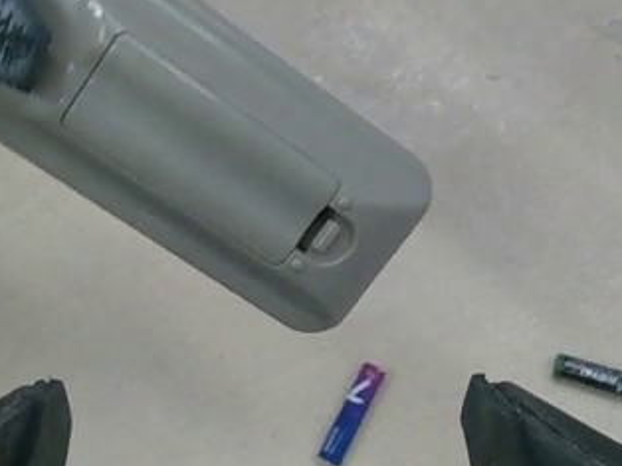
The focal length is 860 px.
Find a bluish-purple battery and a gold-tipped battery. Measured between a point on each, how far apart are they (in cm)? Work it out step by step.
Bluish-purple battery: pixel (371, 375), depth ≈ 35.0 cm
Gold-tipped battery: pixel (575, 369), depth ≈ 34.0 cm
Difference across the image ≈ 8.0 cm
Depth difference = 35.0 - 34.0 = 1.0 cm
Straight-line distance = √(difference across the image² + depth difference²) = √(8.0² + 1.0²) = 8.1 cm
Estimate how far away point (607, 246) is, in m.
0.358
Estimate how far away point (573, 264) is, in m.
0.358
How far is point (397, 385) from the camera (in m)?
0.356
